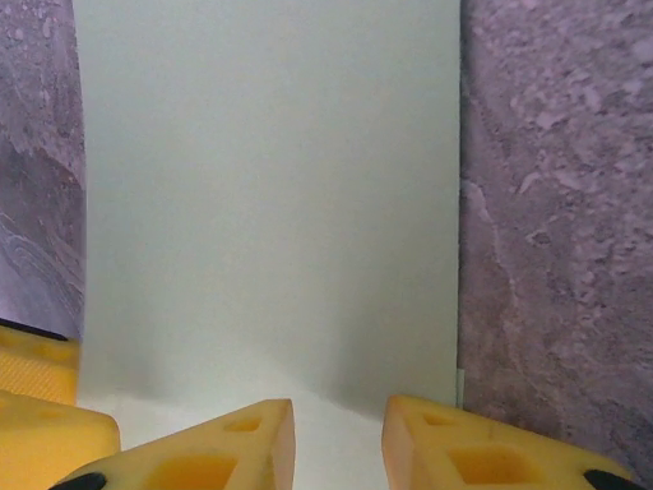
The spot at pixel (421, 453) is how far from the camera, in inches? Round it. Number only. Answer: 3
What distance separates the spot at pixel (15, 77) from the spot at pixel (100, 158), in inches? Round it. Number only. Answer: 2
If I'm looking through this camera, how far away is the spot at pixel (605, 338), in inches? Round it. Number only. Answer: 3
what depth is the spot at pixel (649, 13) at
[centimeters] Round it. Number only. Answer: 5
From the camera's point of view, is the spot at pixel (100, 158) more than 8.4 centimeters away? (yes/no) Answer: yes
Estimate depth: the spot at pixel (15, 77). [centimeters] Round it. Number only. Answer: 15
